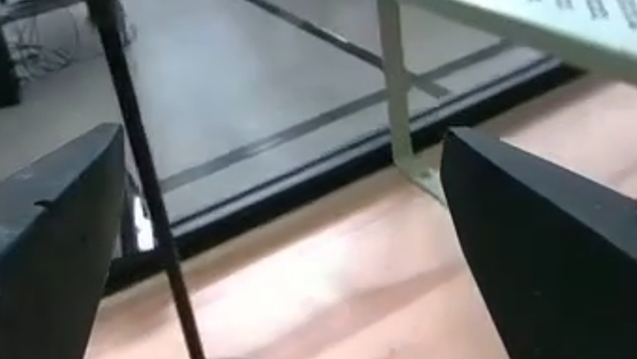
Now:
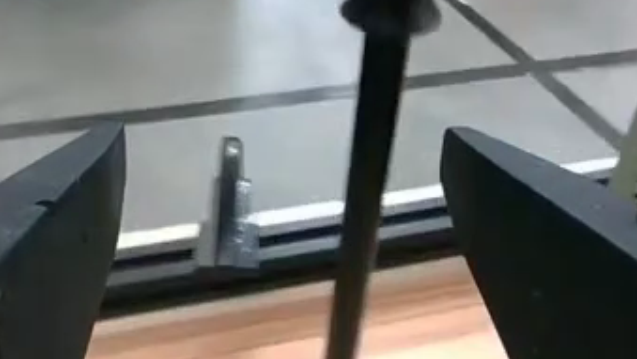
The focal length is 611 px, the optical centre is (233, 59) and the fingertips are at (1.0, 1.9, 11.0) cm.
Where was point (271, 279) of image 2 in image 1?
[172, 258]
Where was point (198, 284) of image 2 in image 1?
[114, 275]
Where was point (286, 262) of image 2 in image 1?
[183, 241]
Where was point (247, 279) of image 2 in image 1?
[154, 264]
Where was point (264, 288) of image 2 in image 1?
[167, 266]
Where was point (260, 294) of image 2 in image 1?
[164, 271]
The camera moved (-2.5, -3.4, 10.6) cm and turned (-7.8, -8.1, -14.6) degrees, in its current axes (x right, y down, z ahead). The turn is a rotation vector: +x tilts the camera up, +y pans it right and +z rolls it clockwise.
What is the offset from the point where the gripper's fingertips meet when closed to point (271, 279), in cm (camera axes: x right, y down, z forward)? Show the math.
Match in image 1: (172, 258)
Lens distortion: small
Corrected for the turn = (172, 258) rotated by (7.8, 8.1, 14.6) degrees = (222, 159)
Disparity in y = 159 − 279 = -120 px
Pixels from centre = 159 − 59 = 100 px
Depth = (focal length × move down − pixels from centre × move ahead) / disparity = (611 × (-3.4) − 100 × 10.6) / (-120) = (-2077.4 − 1060) / (-120) = -3137.4 / (-120) = 26.1 cm
Right of the camera = (x − centre x) × depth / focal length = (271 − 233) × 26.1 / 611 = 1.6 cm
Down from the camera = (y − centre y) × depth / focal length = (279 − 59) × 26.1 / 611 = 9.4 cm
From the fingertips = (right, down, depth) − fingertips = (1.6, 9.4, 26.1) − (1.0, 1.9, 11.0) = (0.6, 7.5, 15.1) cm
Would the fingertips close on that exact spot? no
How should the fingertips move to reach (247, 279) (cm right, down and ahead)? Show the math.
Match in image 1: (154, 264)
Lens distortion: small
Corrected for the turn = (154, 264) rotated by (7.8, 8.1, 14.6) degrees = (205, 159)
Disparity in y = 159 − 279 = -120 px
Pixels from centre = 159 − 59 = 100 px
Depth = (focal length × move down − pixels from centre × move ahead) / disparity = (611 × (-3.4) − 100 × 10.6) / (-120) = (-2077.4 − 1060) / (-120) = -3137.4 / (-120) = 26.1 cm
Right of the camera = (x − centre x) × depth / focal length = (247 − 233) × 26.1 / 611 = 0.6 cm
Down from the camera = (y − centre y) × depth / focal length = (279 − 59) × 26.1 / 611 = 9.4 cm
From the fingertips = (right, down, depth) − fingertips = (0.6, 9.4, 26.1) − (1.0, 1.9, 11.0) = (-0.4, 7.5, 15.1) cm
Would the fingertips close on that exact spot? no
